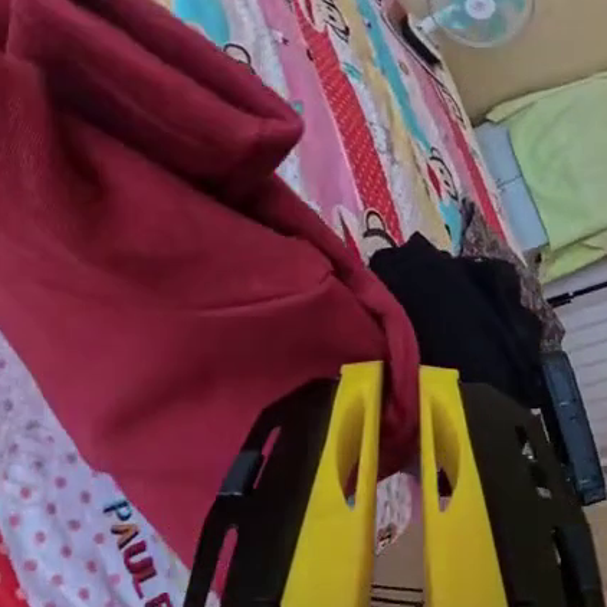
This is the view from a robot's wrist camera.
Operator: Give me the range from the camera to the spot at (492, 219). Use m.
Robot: 1.116 metres, roughly.
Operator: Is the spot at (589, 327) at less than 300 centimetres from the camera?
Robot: yes
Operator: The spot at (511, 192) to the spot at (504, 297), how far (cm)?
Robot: About 171.7 centimetres apart.
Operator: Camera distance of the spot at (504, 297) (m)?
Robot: It's about 0.539 metres away.
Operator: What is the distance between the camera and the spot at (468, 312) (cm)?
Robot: Estimated at 48.9 centimetres.
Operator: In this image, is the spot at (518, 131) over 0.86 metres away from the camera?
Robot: yes
